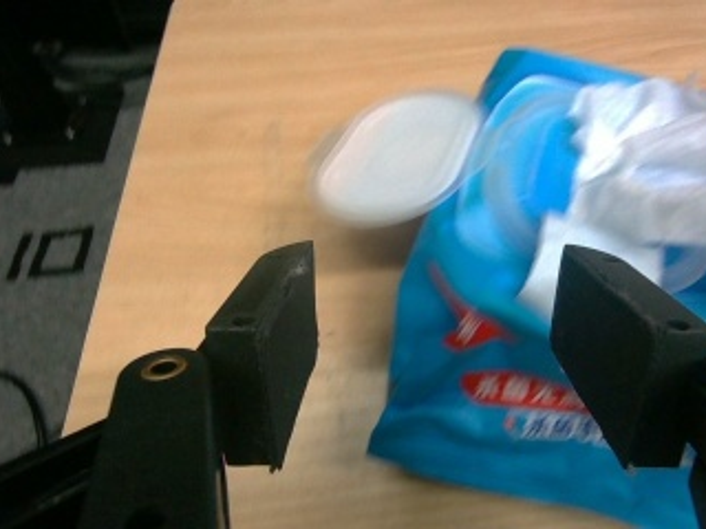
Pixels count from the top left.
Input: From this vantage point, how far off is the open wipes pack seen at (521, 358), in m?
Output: Roughly 0.150 m
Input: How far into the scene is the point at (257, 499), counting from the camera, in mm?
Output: Roughly 174 mm
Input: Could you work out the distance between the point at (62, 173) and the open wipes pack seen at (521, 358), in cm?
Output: Roughly 126.2 cm
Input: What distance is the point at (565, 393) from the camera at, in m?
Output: Roughly 0.150 m
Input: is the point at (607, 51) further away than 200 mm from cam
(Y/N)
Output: Y
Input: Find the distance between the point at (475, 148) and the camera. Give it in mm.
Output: Roughly 183 mm
